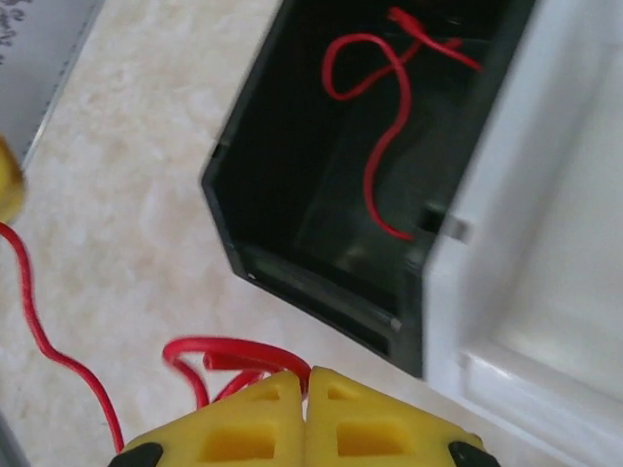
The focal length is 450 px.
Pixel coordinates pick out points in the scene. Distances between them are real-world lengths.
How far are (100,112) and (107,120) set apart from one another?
0.021 metres

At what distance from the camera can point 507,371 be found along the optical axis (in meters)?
0.155

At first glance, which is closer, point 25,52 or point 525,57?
point 525,57

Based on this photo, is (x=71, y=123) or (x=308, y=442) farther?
(x=71, y=123)

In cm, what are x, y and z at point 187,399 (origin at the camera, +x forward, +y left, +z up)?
(28.7, 8.0, -10.7)

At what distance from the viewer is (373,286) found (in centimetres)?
23.3

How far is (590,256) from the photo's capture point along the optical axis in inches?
7.38

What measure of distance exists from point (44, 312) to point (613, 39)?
1.500 feet

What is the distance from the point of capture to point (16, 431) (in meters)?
0.381

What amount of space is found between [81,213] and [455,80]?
34.6 cm

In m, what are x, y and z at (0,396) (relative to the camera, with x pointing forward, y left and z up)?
(0.410, 0.291, -0.153)

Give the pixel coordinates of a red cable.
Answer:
[226,349]

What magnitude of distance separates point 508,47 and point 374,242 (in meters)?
0.119

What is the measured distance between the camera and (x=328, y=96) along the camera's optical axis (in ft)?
0.809

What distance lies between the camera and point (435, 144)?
0.780ft

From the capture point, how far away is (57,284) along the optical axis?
0.405m

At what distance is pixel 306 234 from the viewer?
26.7cm

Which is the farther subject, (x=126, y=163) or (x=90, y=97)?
(x=90, y=97)
